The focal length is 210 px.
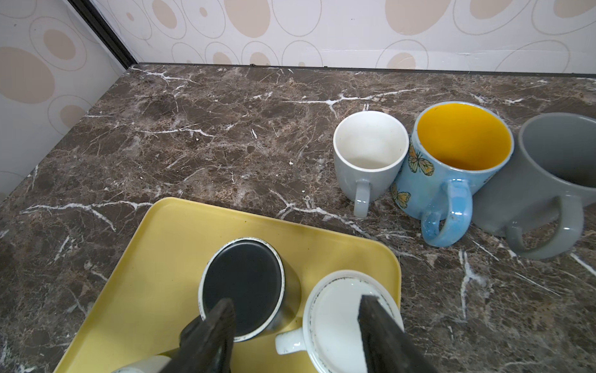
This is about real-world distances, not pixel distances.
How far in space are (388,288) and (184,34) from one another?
2.259ft

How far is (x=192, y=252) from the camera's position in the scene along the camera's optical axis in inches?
12.36

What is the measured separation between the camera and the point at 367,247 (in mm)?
275

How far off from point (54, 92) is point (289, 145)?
2.025 feet

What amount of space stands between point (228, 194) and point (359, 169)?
226 millimetres

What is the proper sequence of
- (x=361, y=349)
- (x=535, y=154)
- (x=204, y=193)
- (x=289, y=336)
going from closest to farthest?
(x=361, y=349) → (x=289, y=336) → (x=535, y=154) → (x=204, y=193)

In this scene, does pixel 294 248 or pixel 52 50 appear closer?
pixel 294 248

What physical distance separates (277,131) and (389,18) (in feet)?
0.963

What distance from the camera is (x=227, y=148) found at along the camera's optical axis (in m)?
0.405

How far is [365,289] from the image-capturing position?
18.4cm

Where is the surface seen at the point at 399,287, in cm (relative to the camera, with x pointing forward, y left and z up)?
(24.2, -11.4, -10.7)

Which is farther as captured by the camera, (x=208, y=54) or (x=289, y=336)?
(x=208, y=54)

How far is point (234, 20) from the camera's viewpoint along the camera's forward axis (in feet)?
1.601

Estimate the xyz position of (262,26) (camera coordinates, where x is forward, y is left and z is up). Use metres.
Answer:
(0.481, 0.081, 0.339)

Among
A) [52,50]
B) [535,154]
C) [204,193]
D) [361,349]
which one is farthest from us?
[52,50]

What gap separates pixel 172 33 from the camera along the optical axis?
0.552m

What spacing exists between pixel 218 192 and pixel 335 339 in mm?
271

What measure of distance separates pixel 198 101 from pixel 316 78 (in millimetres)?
273

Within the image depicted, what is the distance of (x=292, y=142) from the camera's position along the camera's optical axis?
38.9 cm

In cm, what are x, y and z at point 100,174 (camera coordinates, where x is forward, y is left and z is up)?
(42.5, 39.5, 2.3)

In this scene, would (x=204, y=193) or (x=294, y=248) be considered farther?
(x=204, y=193)

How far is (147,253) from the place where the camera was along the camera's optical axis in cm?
32.3

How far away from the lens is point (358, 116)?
0.849ft
